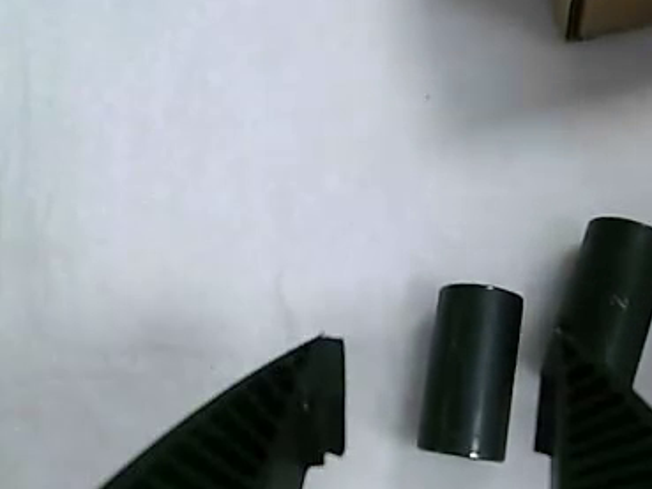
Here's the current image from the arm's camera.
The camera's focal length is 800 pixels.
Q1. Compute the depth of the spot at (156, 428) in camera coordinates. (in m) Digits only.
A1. 0.178

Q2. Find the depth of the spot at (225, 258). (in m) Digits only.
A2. 0.184

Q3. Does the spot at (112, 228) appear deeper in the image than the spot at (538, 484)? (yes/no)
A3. Yes.

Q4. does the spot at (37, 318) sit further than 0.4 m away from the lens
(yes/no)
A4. No.

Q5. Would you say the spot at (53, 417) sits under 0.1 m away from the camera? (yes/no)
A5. No.

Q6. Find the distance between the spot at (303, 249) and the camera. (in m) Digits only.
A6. 0.181

